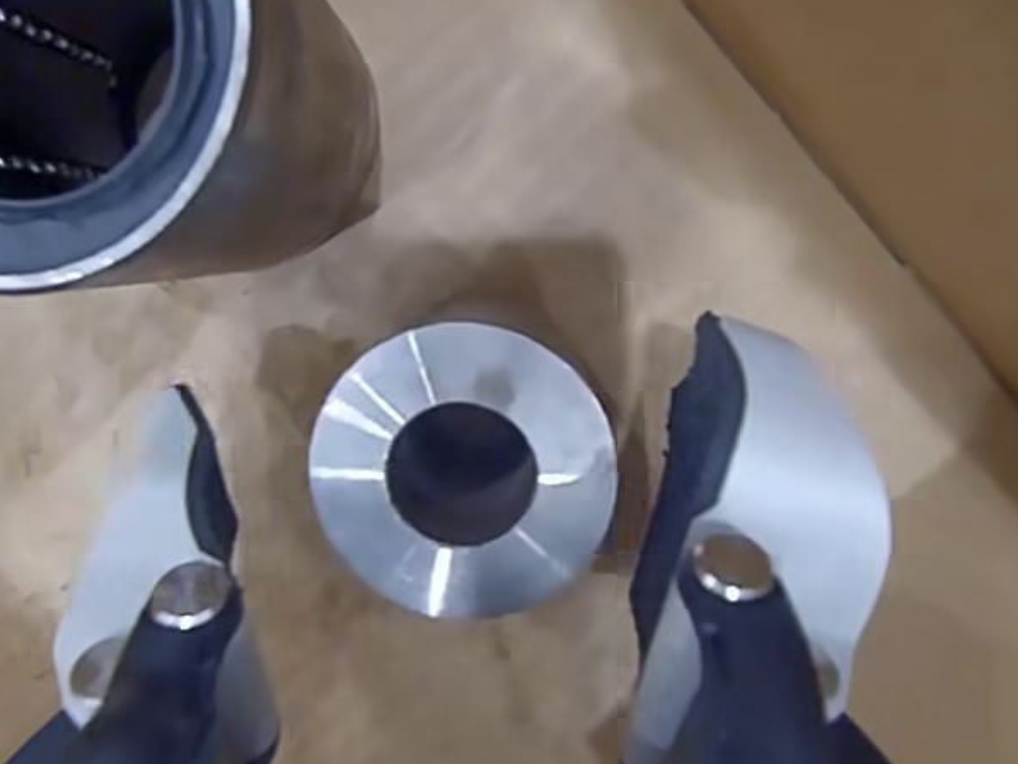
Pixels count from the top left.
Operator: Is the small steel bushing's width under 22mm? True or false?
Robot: false
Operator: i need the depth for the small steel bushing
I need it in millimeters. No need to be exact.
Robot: 106mm
